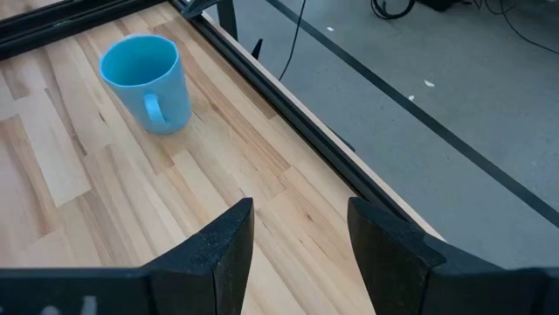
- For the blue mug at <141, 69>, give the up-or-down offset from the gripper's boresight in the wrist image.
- up by 0.04 metres
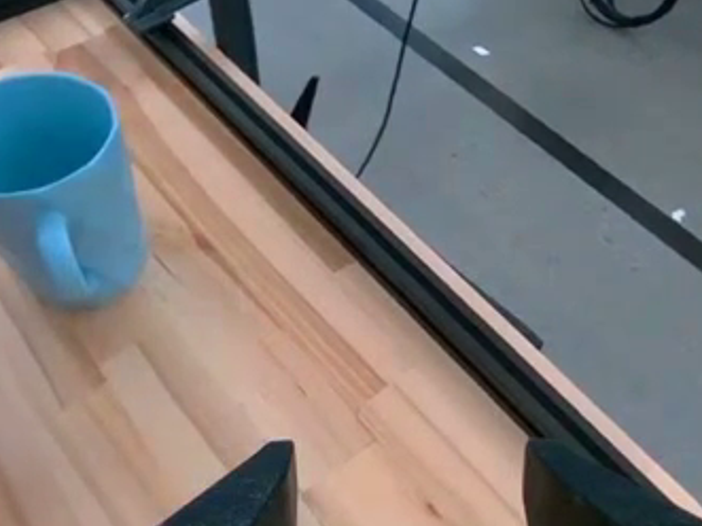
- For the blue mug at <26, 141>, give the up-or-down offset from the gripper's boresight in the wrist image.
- up by 0.03 metres
